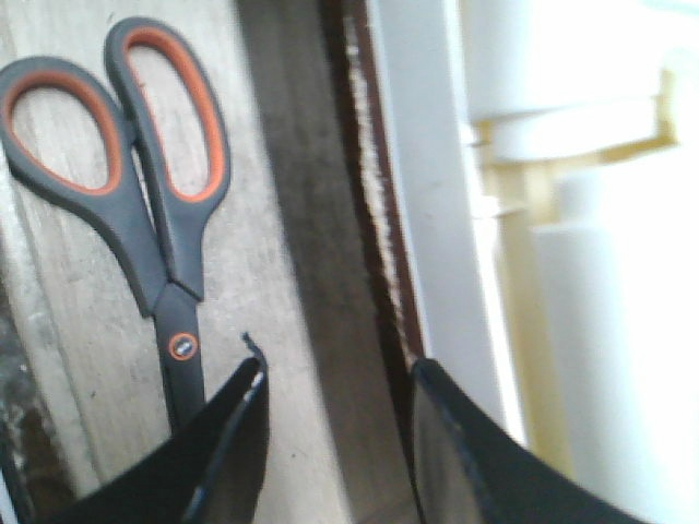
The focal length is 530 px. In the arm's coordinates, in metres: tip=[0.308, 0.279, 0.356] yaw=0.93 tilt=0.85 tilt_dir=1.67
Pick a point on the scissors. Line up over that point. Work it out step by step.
Scissors: at (143, 209)
Where the gripper would land: (157, 379)
Error right in the image ≈ -0.010 m
Error up in the image ≈ 0.064 m
Image right, in the arm's axes = (cos(yaw), sin(yaw)) = (cos(0.93), sin(0.93)) = (0.598, 0.802)
Image up, in the arm's axes = (-sin(yaw), cos(yaw)) = (-0.802, 0.598)
Move = error right * image right + error up * image up = -0.010 * (0.598, 0.802) + 0.064 * (-0.802, 0.598) = (-0.057, 0.030) m
New position = tip + move = (0.308, 0.279) + (-0.057, 0.030) = (0.251, 0.309) m
Distance to move = sqrt((-0.057)^2 + 0.030^2) = 0.064 m
Lined up already (within 0.02 m)? 0.064 >= 0.02, so no
